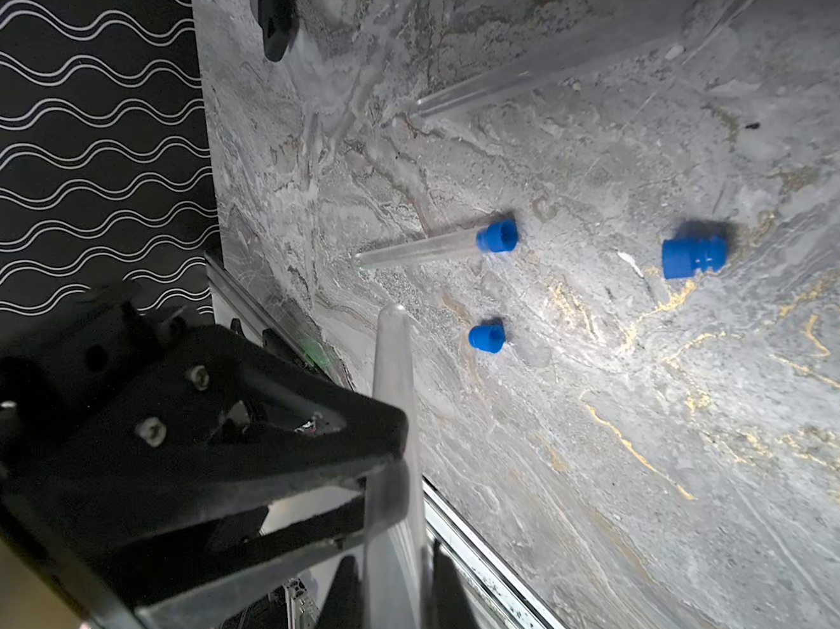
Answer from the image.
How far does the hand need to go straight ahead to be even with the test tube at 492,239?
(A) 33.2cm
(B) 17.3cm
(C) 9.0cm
(B) 17.3cm
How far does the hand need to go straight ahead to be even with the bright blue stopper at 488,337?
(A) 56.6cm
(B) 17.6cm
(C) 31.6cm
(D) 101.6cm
(B) 17.6cm
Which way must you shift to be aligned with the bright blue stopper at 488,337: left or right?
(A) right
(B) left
(A) right
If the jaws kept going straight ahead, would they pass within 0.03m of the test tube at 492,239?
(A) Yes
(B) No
(B) No
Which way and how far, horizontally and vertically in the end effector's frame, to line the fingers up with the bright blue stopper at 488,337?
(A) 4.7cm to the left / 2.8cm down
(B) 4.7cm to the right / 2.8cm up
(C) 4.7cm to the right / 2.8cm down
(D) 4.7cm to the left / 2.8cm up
(C) 4.7cm to the right / 2.8cm down
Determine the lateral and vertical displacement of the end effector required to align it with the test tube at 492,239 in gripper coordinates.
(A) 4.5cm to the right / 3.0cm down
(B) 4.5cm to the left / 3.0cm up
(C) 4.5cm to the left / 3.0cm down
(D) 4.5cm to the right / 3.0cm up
(D) 4.5cm to the right / 3.0cm up
